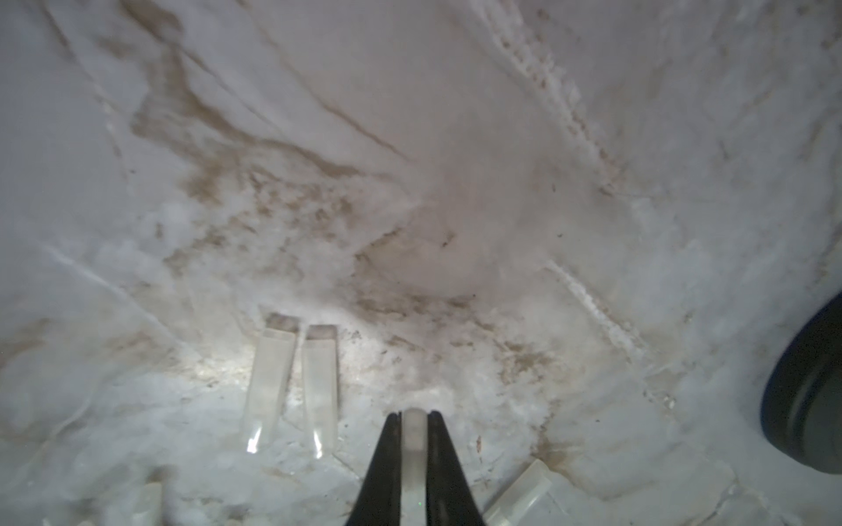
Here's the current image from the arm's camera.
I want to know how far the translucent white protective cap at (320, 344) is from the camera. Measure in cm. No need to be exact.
11 centimeters

